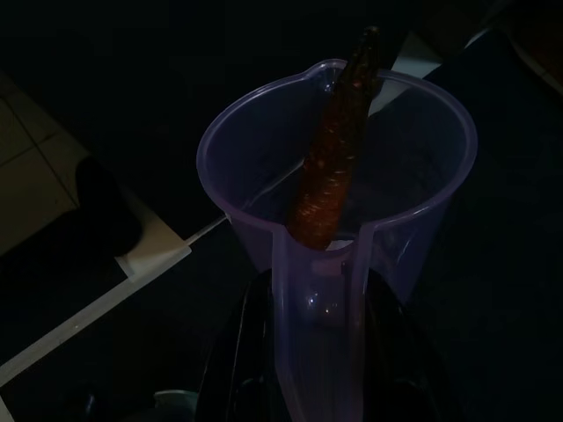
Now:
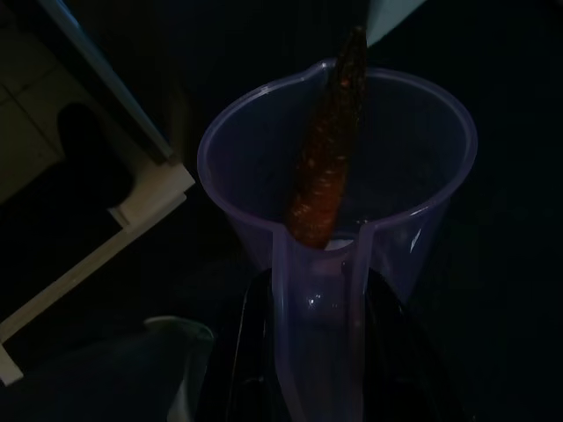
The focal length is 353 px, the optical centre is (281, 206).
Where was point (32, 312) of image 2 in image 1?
[33, 357]
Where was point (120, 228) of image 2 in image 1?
[126, 277]
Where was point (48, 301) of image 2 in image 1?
[49, 347]
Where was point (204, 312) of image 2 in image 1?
[201, 366]
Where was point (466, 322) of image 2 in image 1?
[458, 390]
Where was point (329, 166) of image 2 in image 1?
moved
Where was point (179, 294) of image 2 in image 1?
[178, 346]
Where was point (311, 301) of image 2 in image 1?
moved
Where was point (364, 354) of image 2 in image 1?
on the gripper
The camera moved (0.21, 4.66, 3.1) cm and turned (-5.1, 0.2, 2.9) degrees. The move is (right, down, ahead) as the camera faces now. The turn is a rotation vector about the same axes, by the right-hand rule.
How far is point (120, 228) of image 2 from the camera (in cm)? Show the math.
Match in image 1: (126, 277)
Lens distortion: small
Without the rotation = (126, 277) rotated by (5.1, -0.2, -2.9) degrees = (130, 253)
Shift in y = 253 - 228 = 25 px
Pixels from centre = 253 - 206 = 47 px
Depth = (focal length · move down - pixels from centre · move ahead) / shift = (353 · 4.66 - 47 · 3.1) / 25 = (1644.98 - 145.7) / 25 = 1499.28 / 25 = 60.0 cm
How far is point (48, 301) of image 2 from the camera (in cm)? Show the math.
Match in image 1: (49, 347)
Lens distortion: small
Without the rotation = (49, 347) rotated by (5.1, -0.2, -2.9) degrees = (61, 323)
Shift in y = 323 - 301 = 22 px
Pixels from centre = 323 - 206 = 117 px
Depth = (focal length · move down - pixels from centre · move ahead) / shift = (353 · 4.66 - 117 · 3.1) / 22 = (1644.98 - 362.7) / 22 = 1282.28 / 22 = 58.3 cm
